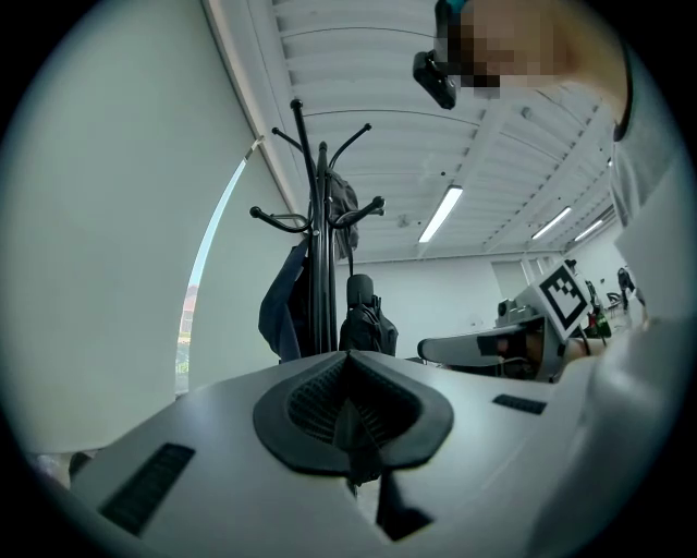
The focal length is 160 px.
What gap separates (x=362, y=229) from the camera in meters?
2.759

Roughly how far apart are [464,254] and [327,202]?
407.6 centimetres

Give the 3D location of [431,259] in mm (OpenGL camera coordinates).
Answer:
(1925, 355, -3496)

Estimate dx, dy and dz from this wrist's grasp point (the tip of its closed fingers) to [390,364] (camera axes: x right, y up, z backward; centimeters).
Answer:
(1.5, 0.6, 3.0)

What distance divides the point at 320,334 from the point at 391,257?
11.049ft

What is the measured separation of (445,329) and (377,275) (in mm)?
1799

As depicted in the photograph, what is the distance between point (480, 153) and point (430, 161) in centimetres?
58.1

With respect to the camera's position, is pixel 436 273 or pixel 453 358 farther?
pixel 436 273

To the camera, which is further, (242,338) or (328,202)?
(242,338)

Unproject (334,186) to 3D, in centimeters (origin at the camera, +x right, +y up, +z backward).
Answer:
(-3.0, 21.2, -36.5)

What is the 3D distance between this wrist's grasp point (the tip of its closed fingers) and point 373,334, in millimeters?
90

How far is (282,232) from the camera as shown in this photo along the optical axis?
5.205 feet

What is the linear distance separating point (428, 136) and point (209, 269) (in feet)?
7.037

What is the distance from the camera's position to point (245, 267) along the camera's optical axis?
0.958m

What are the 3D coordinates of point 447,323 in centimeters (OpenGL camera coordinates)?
(200.7, -96.2, -294.8)

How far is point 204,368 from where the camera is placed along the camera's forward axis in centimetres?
53.2

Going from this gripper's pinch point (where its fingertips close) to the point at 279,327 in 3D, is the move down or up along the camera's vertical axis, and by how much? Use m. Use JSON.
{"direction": "down", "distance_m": 0.024}

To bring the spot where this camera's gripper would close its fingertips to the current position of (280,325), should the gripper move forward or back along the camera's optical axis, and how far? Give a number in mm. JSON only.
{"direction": "forward", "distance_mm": 116}

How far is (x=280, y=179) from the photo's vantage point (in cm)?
138.6

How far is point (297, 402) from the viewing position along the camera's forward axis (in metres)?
0.059

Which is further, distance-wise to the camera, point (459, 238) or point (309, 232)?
point (459, 238)

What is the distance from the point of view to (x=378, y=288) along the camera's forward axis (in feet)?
10.921

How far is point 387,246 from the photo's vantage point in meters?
3.305

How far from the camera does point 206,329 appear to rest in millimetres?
597

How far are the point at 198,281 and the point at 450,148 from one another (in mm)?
2446

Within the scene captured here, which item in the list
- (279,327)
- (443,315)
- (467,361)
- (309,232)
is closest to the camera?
(467,361)

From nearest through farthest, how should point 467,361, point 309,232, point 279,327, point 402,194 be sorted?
point 467,361, point 279,327, point 309,232, point 402,194
